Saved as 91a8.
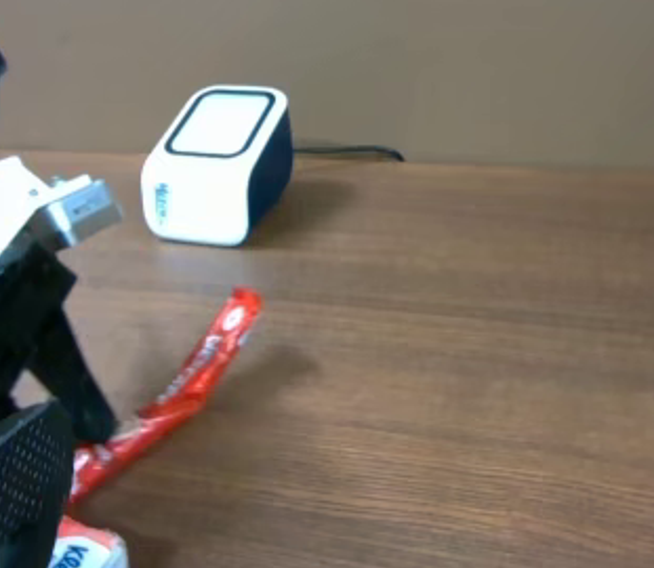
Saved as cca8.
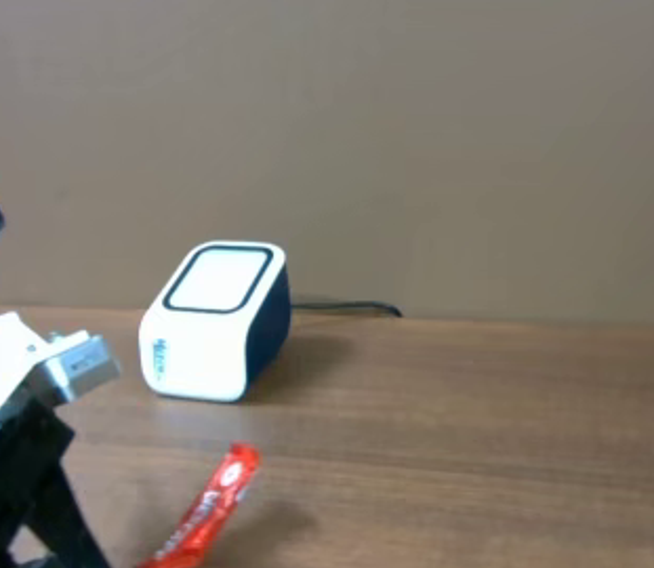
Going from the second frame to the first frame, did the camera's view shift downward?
yes
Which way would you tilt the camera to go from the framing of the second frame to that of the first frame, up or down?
down
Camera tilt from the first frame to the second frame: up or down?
up
